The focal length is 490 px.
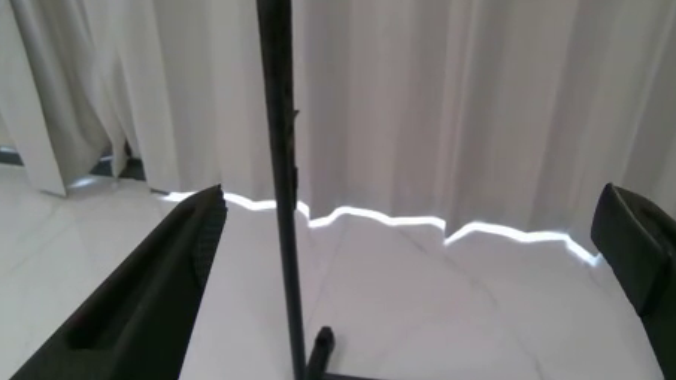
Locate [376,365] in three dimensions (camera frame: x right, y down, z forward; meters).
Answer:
(0.086, 0.381, 1.018)

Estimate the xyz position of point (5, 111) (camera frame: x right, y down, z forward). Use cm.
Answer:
(-98.5, -23.3, 151.1)

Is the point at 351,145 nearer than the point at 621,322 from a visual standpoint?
No

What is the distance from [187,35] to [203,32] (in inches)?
1.90

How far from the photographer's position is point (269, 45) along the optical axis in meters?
0.531

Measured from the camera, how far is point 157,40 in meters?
1.395

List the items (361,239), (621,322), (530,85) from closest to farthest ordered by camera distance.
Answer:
(621,322)
(530,85)
(361,239)

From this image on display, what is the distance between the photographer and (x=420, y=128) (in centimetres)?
139.3

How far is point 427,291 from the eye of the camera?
122.8 centimetres

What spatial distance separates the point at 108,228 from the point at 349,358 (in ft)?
2.771

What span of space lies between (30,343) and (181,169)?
683mm

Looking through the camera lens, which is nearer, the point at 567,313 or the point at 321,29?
the point at 567,313

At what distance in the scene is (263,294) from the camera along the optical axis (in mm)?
1215

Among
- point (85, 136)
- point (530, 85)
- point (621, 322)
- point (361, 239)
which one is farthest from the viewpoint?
point (85, 136)

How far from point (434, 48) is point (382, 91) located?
186 mm

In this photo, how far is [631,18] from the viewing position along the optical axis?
1.123 m

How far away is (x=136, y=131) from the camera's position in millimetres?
1552

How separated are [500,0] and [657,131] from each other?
20.99 inches

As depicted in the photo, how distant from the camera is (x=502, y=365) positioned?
1.011 metres

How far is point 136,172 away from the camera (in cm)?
169.8

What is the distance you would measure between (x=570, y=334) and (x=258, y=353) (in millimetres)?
724

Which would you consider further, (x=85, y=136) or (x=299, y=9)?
(x=85, y=136)

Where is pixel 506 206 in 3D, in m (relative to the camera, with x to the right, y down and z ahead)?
(0.517, 0.052, 1.438)
